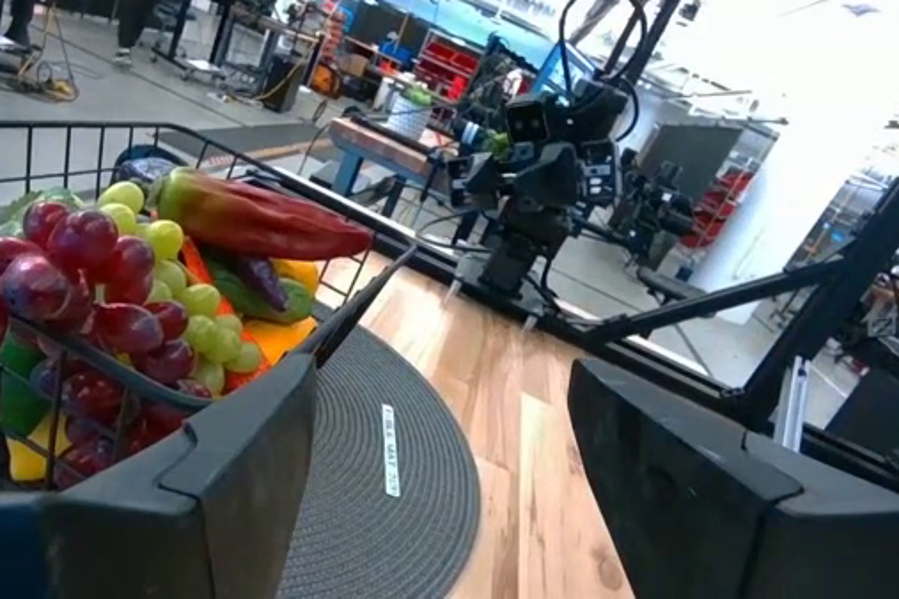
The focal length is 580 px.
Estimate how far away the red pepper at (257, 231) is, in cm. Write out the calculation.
Physical span ~ 4.3 cm
Edges: (251, 257), (268, 190)
Span in the image = sqrt((268 - 251)**2 + (257 - 190)**2) = 69 px
Distance = focal length * physical span / span in the image = 580 * 4.3 / 69 = 36.1 cm
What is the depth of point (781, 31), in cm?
439.3
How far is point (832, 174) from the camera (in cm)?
414.4
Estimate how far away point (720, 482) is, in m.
0.066
